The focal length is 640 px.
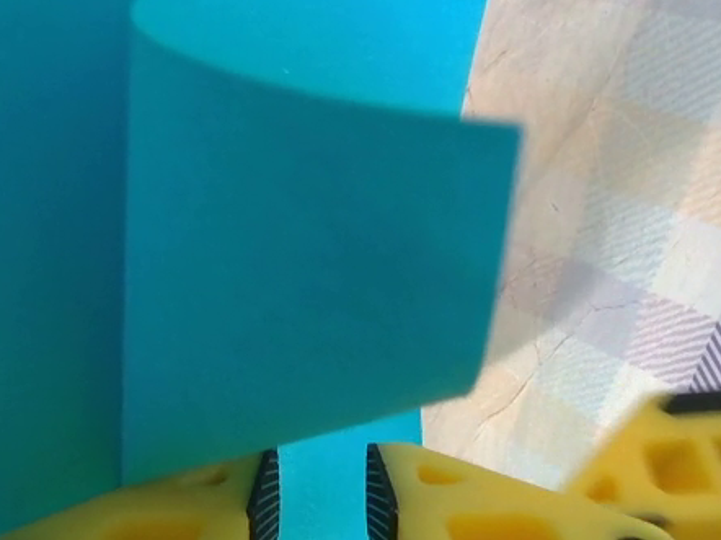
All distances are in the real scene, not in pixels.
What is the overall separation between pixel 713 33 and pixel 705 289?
268 millimetres

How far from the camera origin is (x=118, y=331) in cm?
6.3

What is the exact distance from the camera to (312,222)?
0.250 ft

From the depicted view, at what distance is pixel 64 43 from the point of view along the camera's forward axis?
48 millimetres

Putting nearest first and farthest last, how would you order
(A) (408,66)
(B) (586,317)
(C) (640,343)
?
(A) (408,66) < (B) (586,317) < (C) (640,343)

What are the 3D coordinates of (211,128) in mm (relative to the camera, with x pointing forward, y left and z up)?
(62, 15, 14)

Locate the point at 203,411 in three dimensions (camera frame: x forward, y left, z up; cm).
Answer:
(7.5, 1.9, -1.7)

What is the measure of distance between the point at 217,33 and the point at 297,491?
0.07 meters

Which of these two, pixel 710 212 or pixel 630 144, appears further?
pixel 710 212

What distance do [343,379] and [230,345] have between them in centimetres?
2.4

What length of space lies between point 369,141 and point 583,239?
0.377ft

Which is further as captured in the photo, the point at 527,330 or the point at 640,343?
the point at 640,343

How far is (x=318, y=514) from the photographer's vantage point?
108 millimetres

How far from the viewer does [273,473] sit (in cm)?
8.8

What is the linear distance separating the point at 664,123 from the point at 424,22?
14.3 cm

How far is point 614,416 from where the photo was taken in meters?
0.34

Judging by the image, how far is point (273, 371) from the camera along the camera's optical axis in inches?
3.22

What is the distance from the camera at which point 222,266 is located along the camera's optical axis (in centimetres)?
6.9

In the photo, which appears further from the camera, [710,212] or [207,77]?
[710,212]

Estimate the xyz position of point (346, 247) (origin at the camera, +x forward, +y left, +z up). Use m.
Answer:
(0.082, 0.002, 0.003)

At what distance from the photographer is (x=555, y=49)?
0.389ft

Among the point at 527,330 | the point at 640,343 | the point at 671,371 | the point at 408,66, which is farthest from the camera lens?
the point at 671,371

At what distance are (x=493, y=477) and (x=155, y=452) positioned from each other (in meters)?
0.04
